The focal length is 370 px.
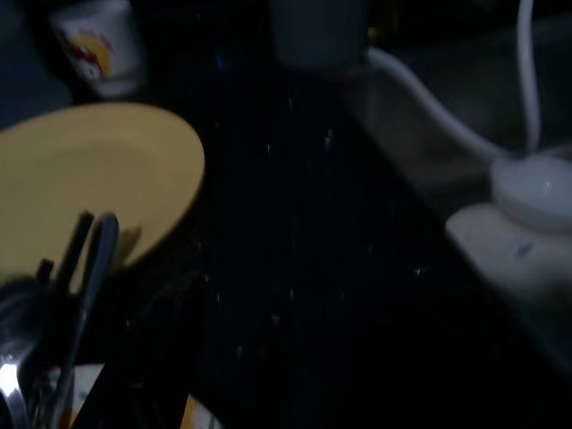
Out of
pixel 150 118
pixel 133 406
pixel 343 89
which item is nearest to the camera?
pixel 133 406

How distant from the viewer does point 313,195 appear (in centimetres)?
27.1

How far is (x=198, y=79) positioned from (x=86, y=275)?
285 mm

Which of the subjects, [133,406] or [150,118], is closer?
[133,406]

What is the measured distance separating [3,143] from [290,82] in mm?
276

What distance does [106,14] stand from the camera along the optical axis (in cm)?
36.4

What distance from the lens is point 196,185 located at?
0.264 metres

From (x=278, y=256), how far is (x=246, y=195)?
64 millimetres

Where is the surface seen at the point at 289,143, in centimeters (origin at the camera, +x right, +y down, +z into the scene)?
(0.3, -6.2, 31.9)

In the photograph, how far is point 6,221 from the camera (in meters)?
0.270

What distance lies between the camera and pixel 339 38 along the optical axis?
0.390 m

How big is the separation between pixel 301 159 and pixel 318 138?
3.4 cm

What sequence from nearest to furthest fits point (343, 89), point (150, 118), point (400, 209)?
point (400, 209)
point (150, 118)
point (343, 89)

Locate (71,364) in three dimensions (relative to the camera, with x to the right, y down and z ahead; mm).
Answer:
(-105, 73, 179)

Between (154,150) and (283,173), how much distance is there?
11.5 centimetres

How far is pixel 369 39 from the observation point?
454 millimetres

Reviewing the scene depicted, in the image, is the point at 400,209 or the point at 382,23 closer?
the point at 400,209

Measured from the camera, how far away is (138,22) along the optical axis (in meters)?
0.440

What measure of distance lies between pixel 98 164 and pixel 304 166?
176mm

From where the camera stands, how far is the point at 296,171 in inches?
11.46

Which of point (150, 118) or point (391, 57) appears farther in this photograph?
point (391, 57)

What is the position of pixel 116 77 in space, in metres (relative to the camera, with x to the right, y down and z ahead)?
(-0.183, -0.148, 0.395)

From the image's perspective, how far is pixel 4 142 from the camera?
31.9 centimetres
